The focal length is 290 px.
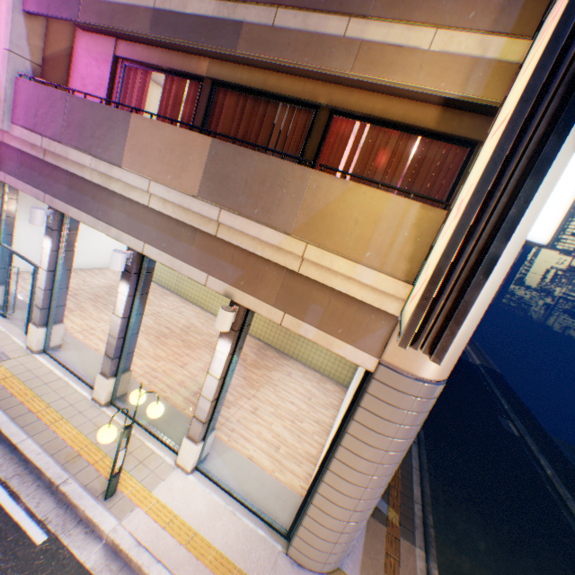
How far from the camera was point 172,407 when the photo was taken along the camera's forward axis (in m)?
8.13

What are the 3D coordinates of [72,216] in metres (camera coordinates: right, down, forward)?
(-5.23, -1.74, 6.98)

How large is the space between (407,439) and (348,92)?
6.34 metres

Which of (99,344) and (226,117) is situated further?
(99,344)

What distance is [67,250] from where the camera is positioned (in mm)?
7875

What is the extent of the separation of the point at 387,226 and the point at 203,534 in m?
6.52

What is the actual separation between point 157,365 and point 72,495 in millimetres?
4471

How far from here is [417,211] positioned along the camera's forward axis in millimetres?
3996

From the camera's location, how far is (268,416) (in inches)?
361

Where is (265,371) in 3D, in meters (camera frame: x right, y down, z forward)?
(-0.88, 3.37, 11.53)

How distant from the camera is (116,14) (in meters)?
5.57

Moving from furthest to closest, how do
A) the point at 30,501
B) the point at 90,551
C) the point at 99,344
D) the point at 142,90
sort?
the point at 99,344
the point at 142,90
the point at 30,501
the point at 90,551

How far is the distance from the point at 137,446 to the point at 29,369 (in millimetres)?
3806

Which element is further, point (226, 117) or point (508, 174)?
point (226, 117)

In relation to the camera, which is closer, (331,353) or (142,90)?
(142,90)

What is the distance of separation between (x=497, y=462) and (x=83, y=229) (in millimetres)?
20790

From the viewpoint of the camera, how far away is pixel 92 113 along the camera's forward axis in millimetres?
6094

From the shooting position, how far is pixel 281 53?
14.6 feet

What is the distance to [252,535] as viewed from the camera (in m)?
5.77

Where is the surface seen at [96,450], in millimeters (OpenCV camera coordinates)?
(-4166, 3558, 6273)

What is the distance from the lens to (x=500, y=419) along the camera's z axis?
51.0 ft

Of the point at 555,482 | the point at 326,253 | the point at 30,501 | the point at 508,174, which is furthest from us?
the point at 555,482

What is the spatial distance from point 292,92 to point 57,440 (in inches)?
348
